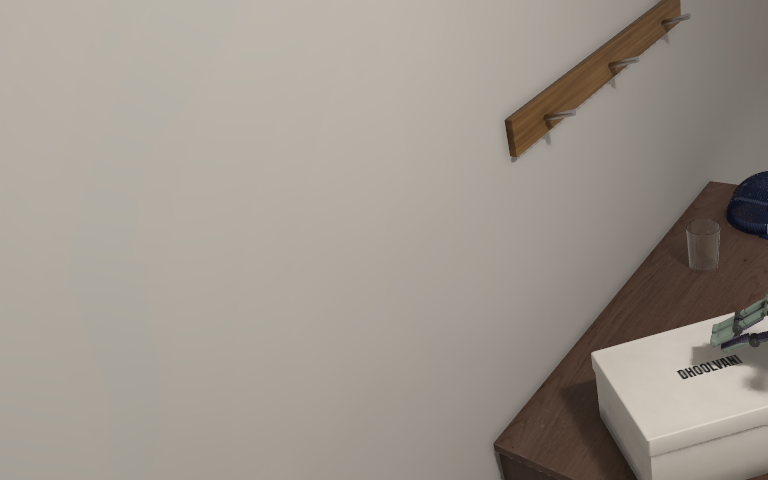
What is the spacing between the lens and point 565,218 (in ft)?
4.810

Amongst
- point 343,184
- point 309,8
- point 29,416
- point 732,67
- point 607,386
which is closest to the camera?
point 29,416

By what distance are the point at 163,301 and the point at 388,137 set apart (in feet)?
1.305

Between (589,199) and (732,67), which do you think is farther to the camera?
(732,67)

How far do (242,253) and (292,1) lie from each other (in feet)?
1.002

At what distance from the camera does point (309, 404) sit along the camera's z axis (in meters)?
1.015

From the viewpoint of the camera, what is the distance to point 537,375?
4.933 feet

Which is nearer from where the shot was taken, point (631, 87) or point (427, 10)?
point (427, 10)

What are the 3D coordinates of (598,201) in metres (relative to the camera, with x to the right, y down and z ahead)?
(0.459, -0.082, 1.561)

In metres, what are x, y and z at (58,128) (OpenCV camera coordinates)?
(-0.308, -0.105, 0.690)

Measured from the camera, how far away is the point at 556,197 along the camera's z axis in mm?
1423

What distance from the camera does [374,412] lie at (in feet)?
3.696

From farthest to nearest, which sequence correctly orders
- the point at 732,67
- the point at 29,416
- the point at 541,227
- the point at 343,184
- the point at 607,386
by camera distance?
1. the point at 732,67
2. the point at 541,227
3. the point at 607,386
4. the point at 343,184
5. the point at 29,416

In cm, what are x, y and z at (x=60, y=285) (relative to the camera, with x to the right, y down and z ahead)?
(-31.9, 4.5, 72.0)

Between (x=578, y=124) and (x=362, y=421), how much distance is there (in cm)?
72.8

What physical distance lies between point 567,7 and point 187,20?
796mm

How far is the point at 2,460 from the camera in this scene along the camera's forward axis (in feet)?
2.328

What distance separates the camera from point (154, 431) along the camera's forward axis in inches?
32.82

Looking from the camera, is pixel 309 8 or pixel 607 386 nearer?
pixel 309 8

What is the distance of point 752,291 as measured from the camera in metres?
1.614

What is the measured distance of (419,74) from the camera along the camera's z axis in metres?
1.057

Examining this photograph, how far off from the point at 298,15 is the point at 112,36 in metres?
0.241

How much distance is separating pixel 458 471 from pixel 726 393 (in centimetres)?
48.2
